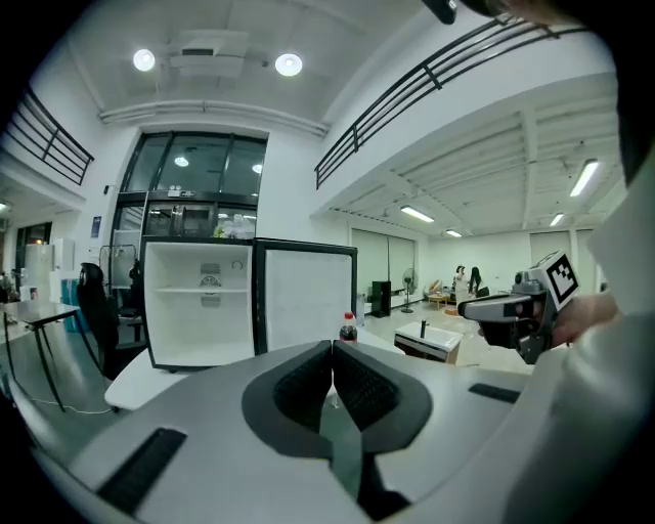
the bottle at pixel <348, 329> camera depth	49.4 centimeters
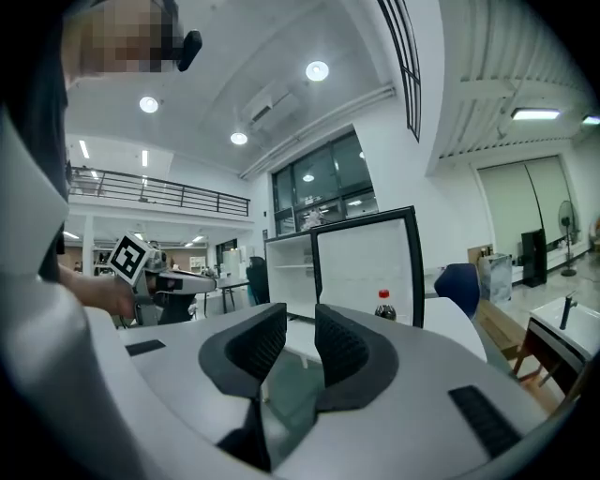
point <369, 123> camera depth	297.1 centimeters
